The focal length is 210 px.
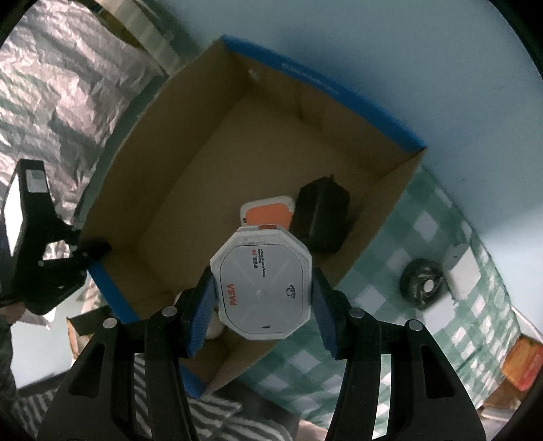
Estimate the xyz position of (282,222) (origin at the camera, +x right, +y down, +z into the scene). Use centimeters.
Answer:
(1.9, 0.2, 21.8)

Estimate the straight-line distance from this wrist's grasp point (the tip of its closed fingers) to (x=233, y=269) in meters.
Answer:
0.031

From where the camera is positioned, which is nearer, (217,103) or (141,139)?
(141,139)

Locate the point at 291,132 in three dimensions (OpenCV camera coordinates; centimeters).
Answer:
(3.4, -11.1, 24.7)

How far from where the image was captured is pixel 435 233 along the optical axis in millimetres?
205

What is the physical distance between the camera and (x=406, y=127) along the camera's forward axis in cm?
11.9

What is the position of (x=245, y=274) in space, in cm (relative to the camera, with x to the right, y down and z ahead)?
(-1.0, 2.8, 10.5)

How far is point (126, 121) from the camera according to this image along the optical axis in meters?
0.357

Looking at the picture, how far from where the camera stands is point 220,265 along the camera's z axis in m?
0.106

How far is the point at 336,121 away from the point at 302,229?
0.372 ft

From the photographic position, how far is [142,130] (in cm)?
17.2

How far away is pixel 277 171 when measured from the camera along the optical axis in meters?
0.247

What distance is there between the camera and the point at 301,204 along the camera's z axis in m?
0.206

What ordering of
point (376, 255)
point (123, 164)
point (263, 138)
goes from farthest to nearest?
1. point (263, 138)
2. point (376, 255)
3. point (123, 164)

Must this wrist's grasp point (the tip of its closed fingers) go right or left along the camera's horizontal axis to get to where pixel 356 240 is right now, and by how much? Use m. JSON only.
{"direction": "right", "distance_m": 0.073}

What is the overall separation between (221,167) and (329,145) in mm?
139

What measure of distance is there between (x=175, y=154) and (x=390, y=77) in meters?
0.258

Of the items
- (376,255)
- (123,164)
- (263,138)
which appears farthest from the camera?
(263,138)

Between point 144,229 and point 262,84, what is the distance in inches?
10.10

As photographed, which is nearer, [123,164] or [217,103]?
[123,164]

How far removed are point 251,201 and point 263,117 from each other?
0.376 ft

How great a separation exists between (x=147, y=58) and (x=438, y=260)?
2.065 feet

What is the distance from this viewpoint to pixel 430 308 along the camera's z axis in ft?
0.588

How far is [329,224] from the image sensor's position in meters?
0.185

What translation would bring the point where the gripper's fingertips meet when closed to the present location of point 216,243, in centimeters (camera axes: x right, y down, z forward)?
(-6.1, -0.9, 12.8)

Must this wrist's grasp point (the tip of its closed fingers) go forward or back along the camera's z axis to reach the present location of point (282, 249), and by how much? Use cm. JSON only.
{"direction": "back", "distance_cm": 2.5}

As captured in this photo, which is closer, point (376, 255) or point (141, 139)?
point (141, 139)
